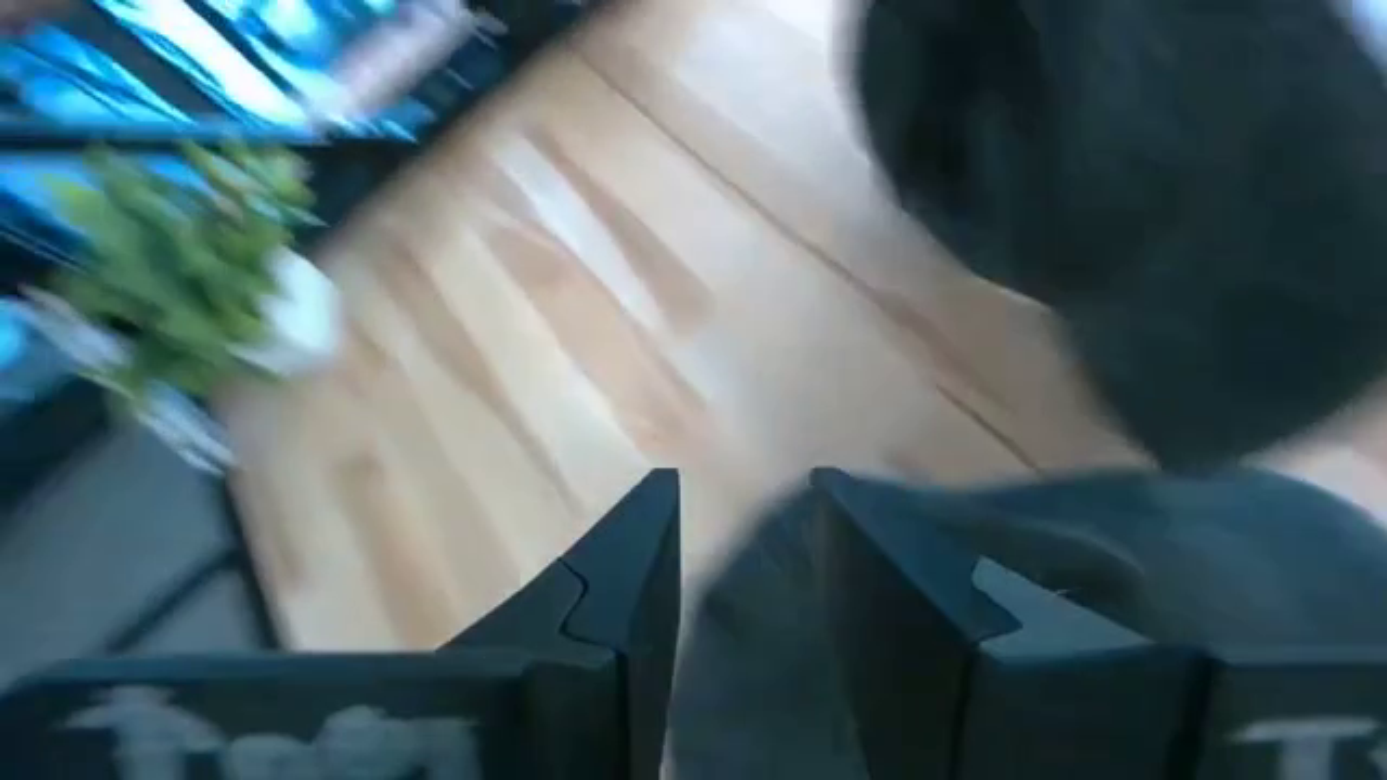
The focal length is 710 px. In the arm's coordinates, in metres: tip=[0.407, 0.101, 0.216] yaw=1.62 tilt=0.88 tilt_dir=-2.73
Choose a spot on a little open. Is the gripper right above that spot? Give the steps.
Little open: at (744, 586)
Spot straight below the gripper: (927, 646)
Offset right in the picture ≈ -0.063 m
Offset up in the picture ≈ 0.021 m
Picture right, in the arm's axes = (cos(yaw), sin(yaw)) = (cos(1.62), sin(1.62)) = (-0.049, 0.999)
Picture up, in the arm's axes = (-sin(yaw), cos(yaw)) = (-0.999, -0.049)
Move = offset right · picture right + offset up · picture up = -0.063 · (-0.049, 0.999) + 0.021 · (-0.999, -0.049) = (-0.018, -0.064) m
New position = tip + move = (0.407, 0.101) + (-0.018, -0.064) = (0.389, 0.037) m
Distance to move = √((-0.018)² + (-0.064)²) = 0.066 m
Lined up (within 0.02 m)? 0.066 ≥ 0.02, so no
